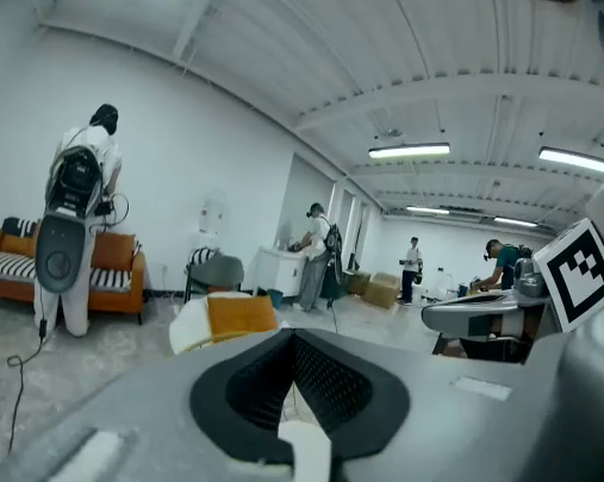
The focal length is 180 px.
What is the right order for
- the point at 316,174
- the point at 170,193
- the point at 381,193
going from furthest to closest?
the point at 381,193 > the point at 316,174 > the point at 170,193

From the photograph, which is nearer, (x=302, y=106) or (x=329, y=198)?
(x=302, y=106)

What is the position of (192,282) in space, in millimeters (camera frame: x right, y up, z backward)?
(-969, -372, -1410)

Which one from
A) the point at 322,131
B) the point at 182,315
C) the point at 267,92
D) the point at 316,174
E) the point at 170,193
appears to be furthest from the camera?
the point at 316,174

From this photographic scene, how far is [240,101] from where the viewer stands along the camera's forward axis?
2068 millimetres

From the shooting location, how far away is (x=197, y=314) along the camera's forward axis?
111.2cm

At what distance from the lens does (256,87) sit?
1996mm

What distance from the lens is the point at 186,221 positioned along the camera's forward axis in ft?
6.17

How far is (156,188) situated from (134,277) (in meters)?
1.05

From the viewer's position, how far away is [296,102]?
7.366ft

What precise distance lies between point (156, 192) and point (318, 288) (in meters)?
2.50

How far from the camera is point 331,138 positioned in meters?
3.01

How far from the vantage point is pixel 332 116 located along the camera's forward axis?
2109mm

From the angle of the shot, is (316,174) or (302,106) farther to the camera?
(316,174)

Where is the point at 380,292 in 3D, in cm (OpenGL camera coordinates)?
(170.6, -109.9, -366.8)

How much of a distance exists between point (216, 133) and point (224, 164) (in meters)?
0.42

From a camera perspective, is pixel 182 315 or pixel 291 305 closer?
pixel 182 315

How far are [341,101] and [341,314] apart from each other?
309.9 centimetres

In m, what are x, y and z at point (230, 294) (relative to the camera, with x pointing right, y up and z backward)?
(-0.603, -0.457, -1.419)

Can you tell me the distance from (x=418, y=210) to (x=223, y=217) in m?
5.13

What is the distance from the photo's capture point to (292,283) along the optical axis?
8.700ft

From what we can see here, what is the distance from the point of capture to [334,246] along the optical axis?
8.496 ft

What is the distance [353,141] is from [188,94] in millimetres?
2639
